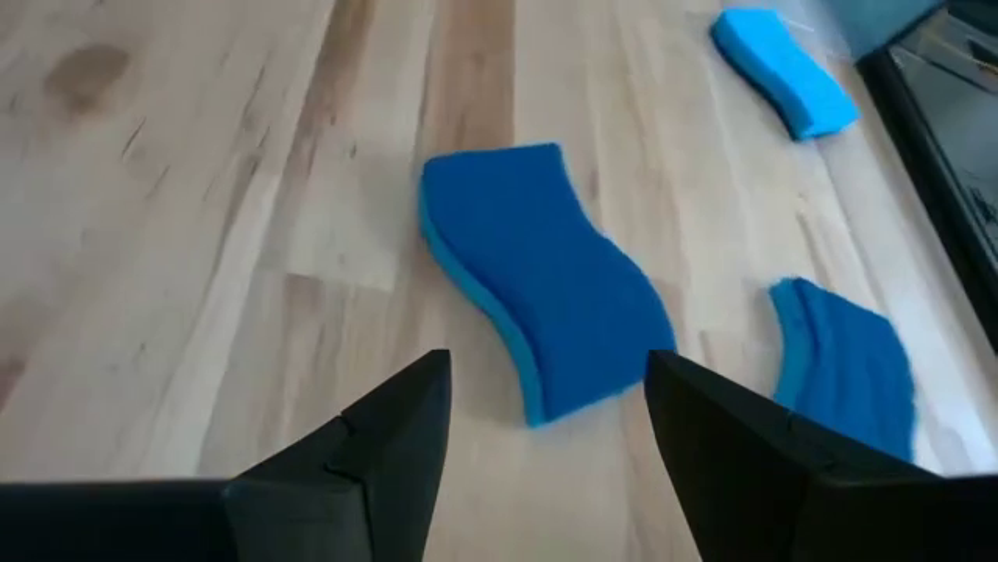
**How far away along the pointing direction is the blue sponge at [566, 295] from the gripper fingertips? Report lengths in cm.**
7.1

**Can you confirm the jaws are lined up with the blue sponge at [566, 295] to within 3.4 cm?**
yes

